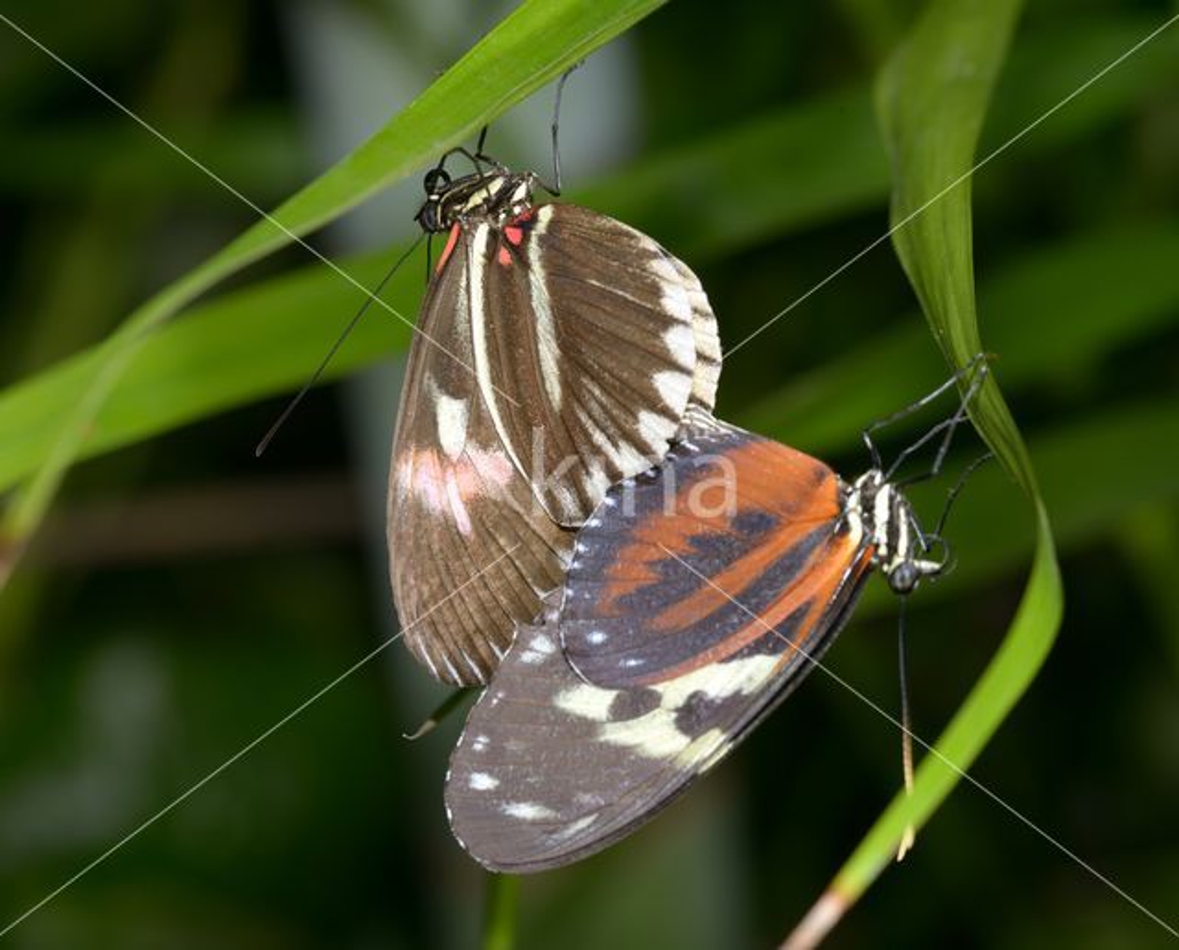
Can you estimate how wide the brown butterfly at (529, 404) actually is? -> 22 millimetres
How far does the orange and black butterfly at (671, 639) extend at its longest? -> 55 millimetres
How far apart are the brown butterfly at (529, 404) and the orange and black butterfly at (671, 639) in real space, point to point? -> 24 millimetres
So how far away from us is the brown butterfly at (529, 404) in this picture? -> 178 millimetres
